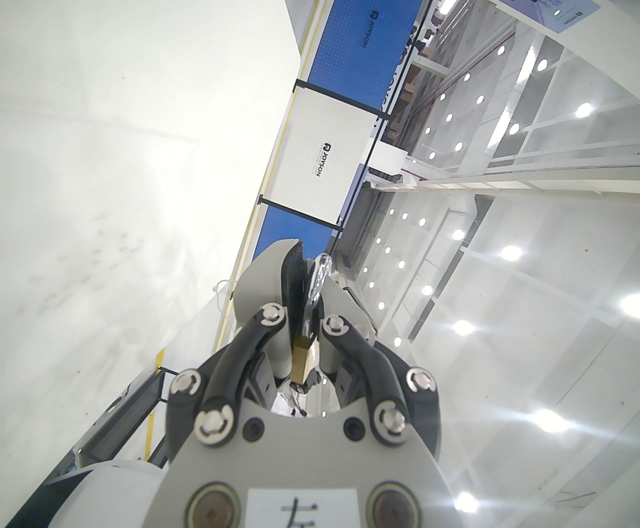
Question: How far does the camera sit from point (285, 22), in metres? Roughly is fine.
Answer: I'd estimate 0.34 m.

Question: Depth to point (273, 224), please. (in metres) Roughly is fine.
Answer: Point (273, 224) sits about 3.34 m away.

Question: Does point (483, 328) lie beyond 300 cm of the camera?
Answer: yes

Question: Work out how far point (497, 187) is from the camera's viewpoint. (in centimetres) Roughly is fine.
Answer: Looks like 694 cm.

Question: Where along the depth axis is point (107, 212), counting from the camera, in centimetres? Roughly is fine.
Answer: I'd estimate 18 cm.

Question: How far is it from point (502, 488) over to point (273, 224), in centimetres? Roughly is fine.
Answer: Around 734 cm.

